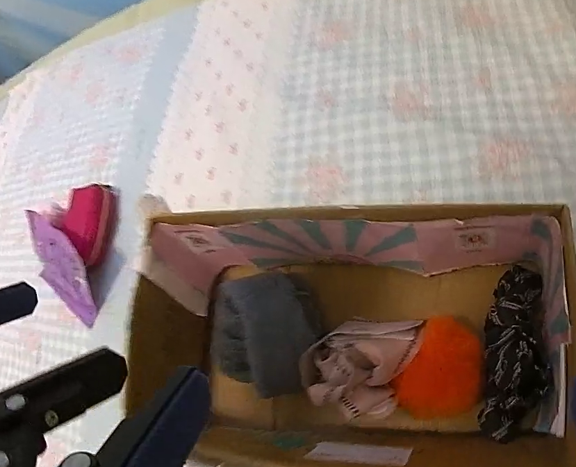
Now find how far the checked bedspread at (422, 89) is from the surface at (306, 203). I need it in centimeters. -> 16.6 cm
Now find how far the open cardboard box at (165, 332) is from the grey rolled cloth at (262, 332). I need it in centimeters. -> 9.5 cm
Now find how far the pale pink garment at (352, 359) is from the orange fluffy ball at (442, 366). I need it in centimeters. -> 6.0 cm
